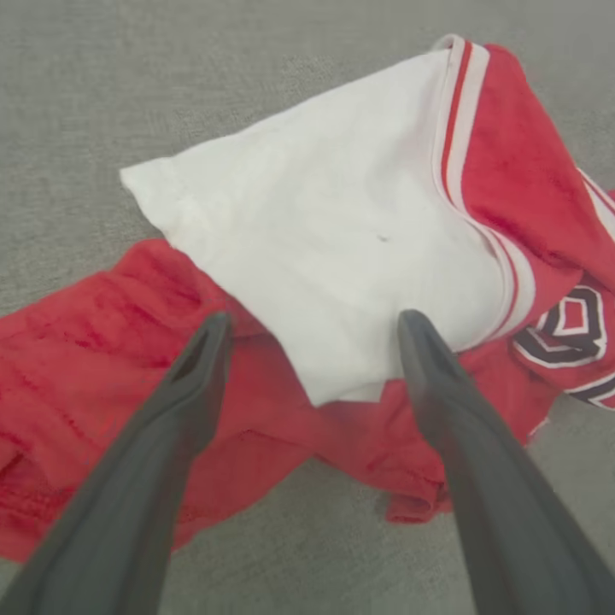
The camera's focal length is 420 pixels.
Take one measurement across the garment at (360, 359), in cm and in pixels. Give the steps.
Physical span ≈ 15.5 cm
Opposite edges: (263, 122), (426, 519)
Apparent span = √((426 - 263)² + (519 - 122)²) = 429 px
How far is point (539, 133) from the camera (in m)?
0.16
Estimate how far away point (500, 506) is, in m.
0.06
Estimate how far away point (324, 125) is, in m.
0.14
